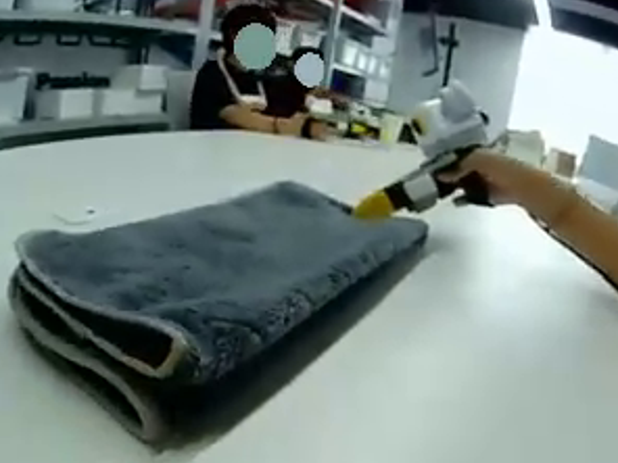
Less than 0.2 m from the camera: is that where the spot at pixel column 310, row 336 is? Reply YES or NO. NO
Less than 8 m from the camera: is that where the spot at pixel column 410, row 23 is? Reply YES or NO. YES
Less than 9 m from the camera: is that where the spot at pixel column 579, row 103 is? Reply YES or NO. YES
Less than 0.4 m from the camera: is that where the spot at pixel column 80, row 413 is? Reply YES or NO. YES
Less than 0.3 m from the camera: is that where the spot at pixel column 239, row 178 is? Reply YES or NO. NO
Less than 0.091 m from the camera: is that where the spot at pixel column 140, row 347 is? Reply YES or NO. NO
